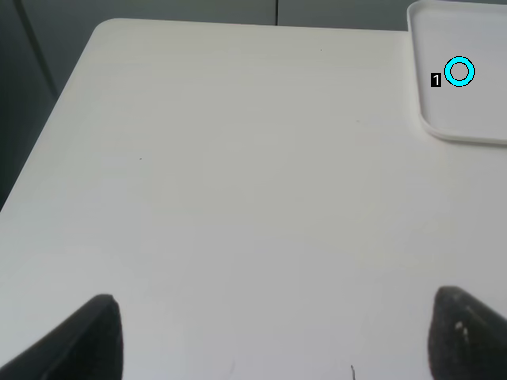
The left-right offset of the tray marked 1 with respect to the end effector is 0.20 m right.
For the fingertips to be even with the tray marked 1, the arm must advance 0.38 m.
